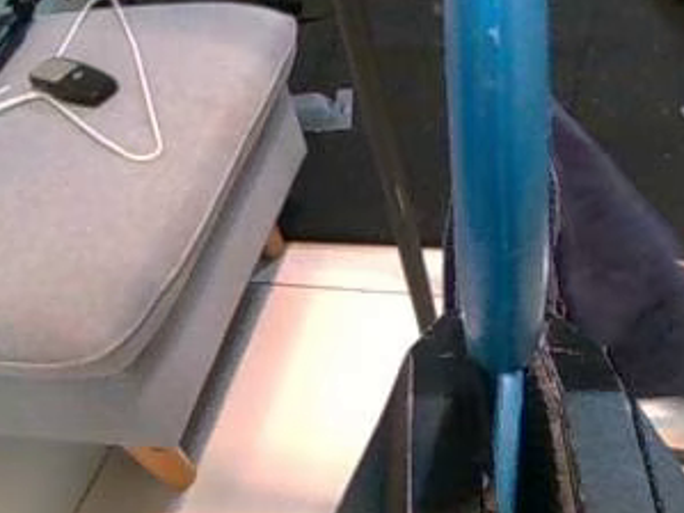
Depth to the surface at (442, 381), please. Answer in mm.

around 86 mm

Depth to the surface at (12, 21), please. Answer in mm.

around 1123 mm

Depth to the surface at (234, 108), please. Answer in mm.

around 960 mm

